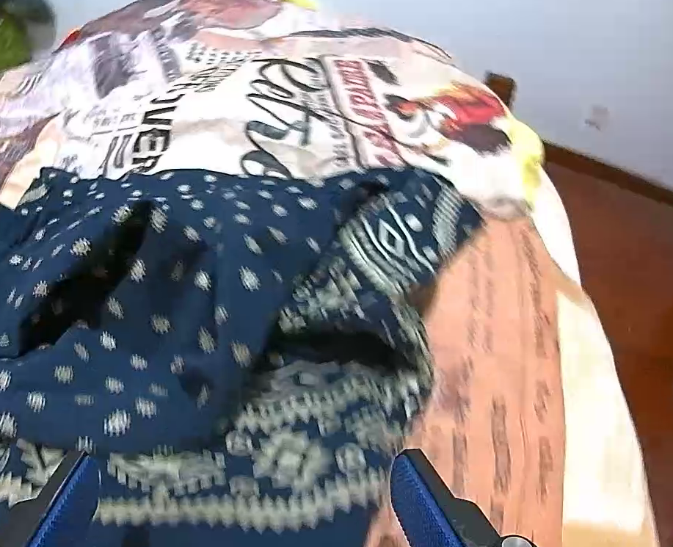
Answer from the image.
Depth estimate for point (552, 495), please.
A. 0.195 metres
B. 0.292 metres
A.

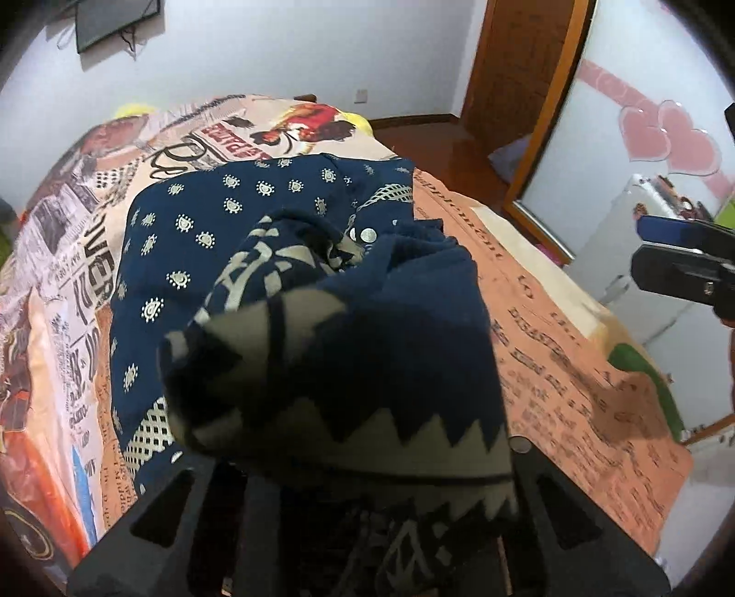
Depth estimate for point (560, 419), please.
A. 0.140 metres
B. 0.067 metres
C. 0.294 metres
A.

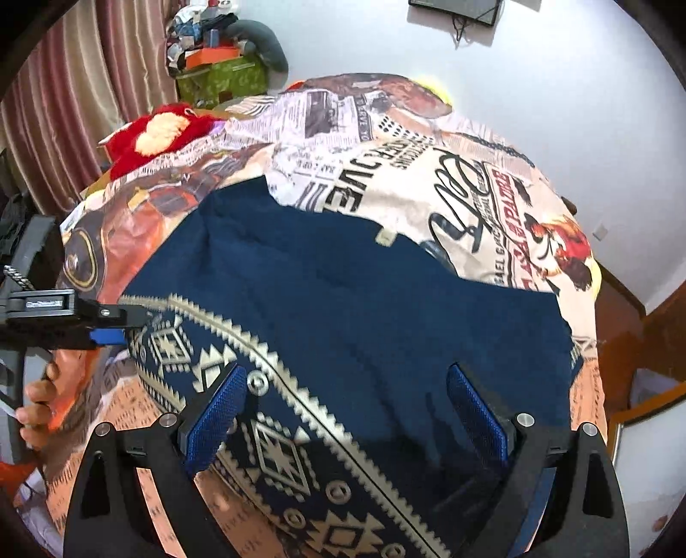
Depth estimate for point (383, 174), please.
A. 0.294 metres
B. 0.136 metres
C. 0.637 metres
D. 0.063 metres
A.

